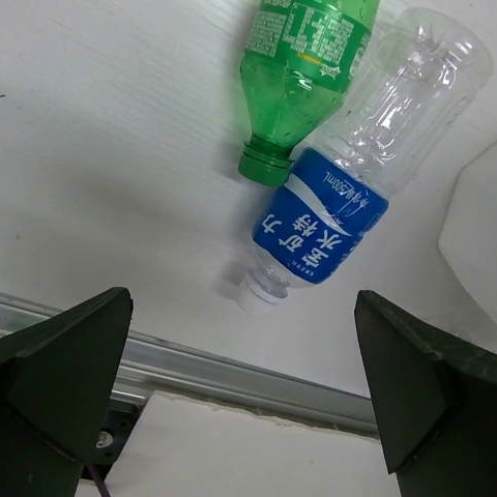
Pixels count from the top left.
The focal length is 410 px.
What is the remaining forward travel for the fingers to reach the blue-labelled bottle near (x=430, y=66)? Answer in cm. 14.3 centimetres
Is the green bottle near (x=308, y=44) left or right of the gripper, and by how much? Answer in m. 0.030 metres to the right
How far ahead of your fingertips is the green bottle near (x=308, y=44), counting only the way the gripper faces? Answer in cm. 12.2 centimetres
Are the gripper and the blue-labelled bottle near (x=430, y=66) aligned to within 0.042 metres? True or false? false
